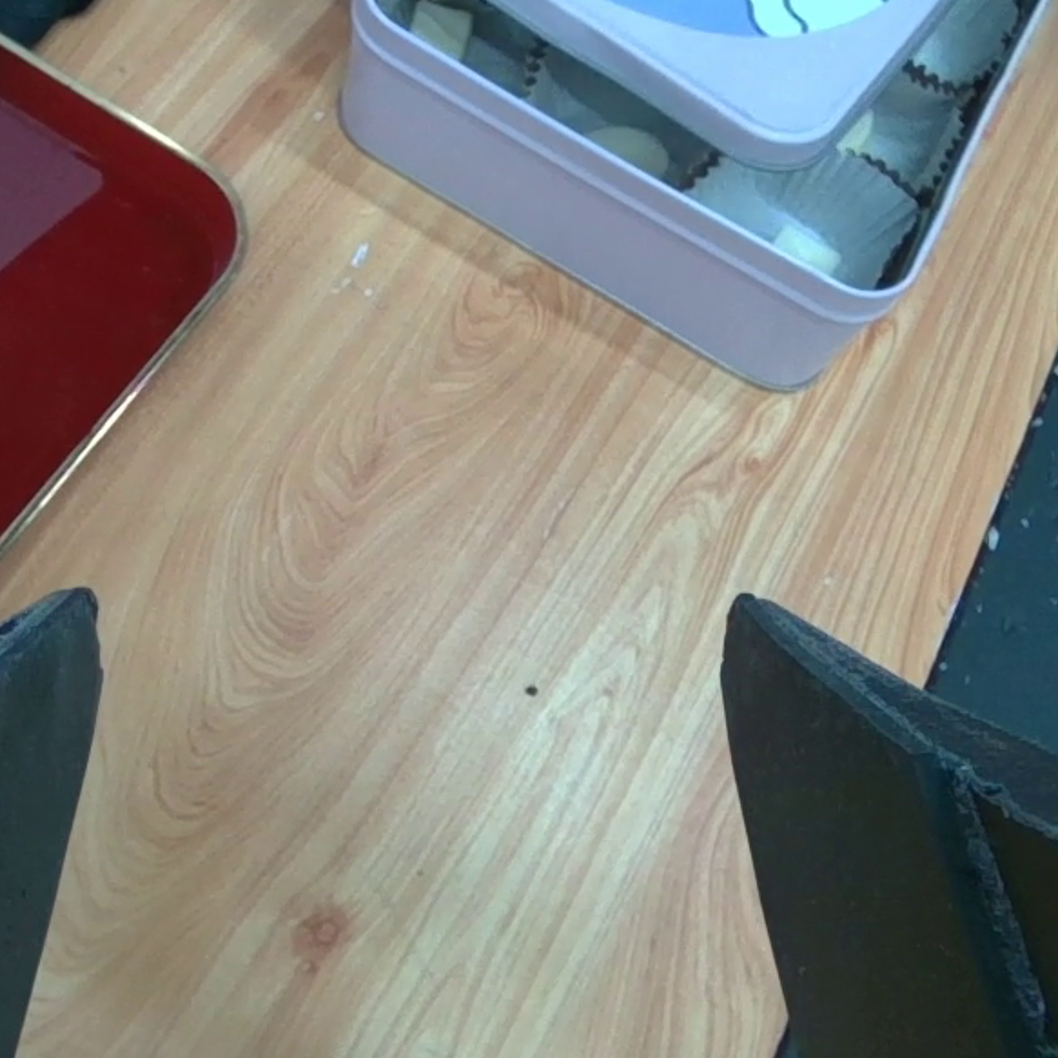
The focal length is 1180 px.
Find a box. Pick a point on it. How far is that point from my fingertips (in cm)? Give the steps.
Where the fingertips would meet: pixel (409, 634), depth ≈ 14.9 cm
Box: pixel (694, 15), depth ≈ 33.6 cm
Ahead = object depth − fingertip depth = 33.6 − 14.9 = 18.7 cm
Right of the fingertips ≈ 8.1 cm
Down from the fingertips ≈ -15.3 cm
Straight-line distance = √(ahead² + right² + down²) = √(18.7² + 8.1² + (-15.3)²) = 25.5 cm
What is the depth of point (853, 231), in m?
0.361
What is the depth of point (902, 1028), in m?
0.094
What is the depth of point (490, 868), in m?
0.304
